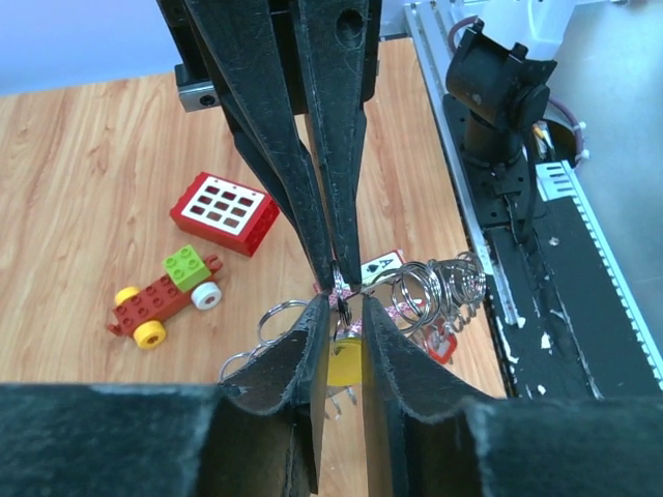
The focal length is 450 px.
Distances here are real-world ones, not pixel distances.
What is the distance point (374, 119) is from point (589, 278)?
308mm

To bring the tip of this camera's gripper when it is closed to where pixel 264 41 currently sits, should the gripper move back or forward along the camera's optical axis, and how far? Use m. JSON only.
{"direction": "back", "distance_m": 0.030}

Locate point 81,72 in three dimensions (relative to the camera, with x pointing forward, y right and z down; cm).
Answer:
(72.3, -39.6, -27.8)

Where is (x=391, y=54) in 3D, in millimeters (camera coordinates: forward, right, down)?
(624, 84, -272)

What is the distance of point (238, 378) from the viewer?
0.082 metres

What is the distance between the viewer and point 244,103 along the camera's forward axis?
0.409 feet

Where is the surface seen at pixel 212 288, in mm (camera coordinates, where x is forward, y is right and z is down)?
(441, -115, 39)

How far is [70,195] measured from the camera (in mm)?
559

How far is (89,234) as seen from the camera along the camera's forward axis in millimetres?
524

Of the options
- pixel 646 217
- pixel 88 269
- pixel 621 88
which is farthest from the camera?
pixel 621 88

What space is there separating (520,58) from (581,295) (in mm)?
221

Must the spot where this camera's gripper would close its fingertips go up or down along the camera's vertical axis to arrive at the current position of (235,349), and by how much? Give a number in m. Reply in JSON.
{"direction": "down", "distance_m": 0.077}

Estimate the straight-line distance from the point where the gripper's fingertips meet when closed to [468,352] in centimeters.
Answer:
28.7

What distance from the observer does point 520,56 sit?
367 mm

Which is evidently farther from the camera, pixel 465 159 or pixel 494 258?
pixel 465 159

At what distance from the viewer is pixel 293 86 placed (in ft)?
0.433

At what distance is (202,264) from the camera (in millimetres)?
428

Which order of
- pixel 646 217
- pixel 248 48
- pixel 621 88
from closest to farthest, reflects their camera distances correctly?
pixel 248 48 < pixel 646 217 < pixel 621 88

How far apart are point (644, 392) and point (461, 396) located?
38.7 centimetres

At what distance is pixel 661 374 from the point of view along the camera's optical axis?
1.198ft

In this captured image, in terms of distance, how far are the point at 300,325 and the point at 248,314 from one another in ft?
1.125

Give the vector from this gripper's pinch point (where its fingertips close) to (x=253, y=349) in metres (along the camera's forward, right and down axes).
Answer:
(0.273, -0.078, 0.076)

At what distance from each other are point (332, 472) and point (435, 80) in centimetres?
48.3

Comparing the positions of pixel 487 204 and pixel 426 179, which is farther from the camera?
pixel 426 179

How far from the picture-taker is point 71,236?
0.526m

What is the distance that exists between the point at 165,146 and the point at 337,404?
0.395 meters
